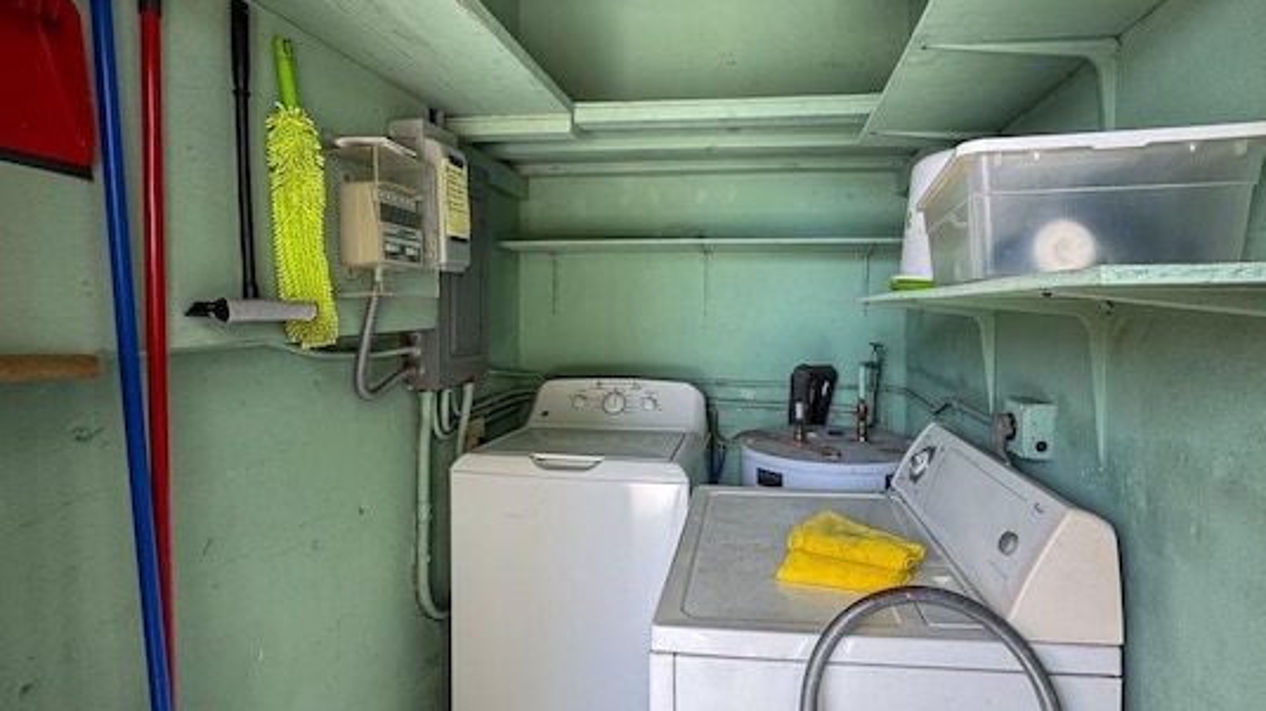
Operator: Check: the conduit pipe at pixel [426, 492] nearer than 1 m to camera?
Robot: no
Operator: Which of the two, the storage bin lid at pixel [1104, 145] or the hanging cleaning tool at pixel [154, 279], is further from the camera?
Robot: the hanging cleaning tool
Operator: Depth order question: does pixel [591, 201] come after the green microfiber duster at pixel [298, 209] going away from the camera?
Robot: yes
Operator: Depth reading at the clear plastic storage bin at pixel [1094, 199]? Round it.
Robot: 1.1 m
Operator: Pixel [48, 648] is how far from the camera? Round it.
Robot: 1.2 m
